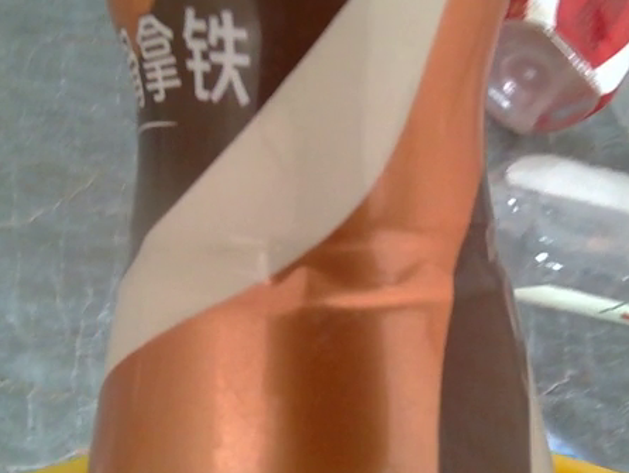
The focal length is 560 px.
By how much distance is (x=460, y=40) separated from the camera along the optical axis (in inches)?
2.72

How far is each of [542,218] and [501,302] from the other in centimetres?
16.9

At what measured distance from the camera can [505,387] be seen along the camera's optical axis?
0.064 m

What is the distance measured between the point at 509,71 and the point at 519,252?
0.092 meters

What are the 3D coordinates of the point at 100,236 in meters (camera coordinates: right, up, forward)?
(-0.089, 0.000, 0.231)

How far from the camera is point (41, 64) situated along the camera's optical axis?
0.239 meters

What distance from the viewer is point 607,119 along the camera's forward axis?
31.6cm

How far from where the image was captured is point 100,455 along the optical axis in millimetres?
66

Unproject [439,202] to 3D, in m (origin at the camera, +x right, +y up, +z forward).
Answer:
(0.015, 0.004, 0.068)

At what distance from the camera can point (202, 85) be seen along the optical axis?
0.064m

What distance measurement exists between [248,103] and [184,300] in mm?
24

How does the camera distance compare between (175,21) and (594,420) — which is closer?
(175,21)

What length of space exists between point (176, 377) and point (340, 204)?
27 mm

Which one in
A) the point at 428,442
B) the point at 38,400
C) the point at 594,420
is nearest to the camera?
the point at 428,442

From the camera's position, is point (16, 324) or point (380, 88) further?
point (16, 324)

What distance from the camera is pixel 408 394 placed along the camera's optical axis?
5.9 centimetres

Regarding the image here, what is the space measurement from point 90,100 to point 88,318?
93 mm

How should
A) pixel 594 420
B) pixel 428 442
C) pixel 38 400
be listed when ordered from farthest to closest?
pixel 594 420
pixel 38 400
pixel 428 442

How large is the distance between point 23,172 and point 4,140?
15mm

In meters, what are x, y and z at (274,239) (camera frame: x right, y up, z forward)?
(-0.005, 0.000, 0.063)

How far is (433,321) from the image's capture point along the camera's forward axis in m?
0.062

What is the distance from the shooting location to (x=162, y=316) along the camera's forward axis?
0.063 m
